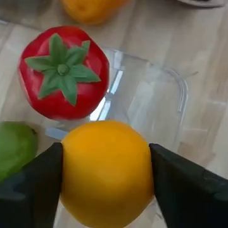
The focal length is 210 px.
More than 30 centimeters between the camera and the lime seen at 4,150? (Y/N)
N
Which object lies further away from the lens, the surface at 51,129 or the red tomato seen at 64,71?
the surface at 51,129
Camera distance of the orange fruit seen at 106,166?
8 centimeters
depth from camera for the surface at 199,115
22 centimeters
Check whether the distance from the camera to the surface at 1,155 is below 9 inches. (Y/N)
Y
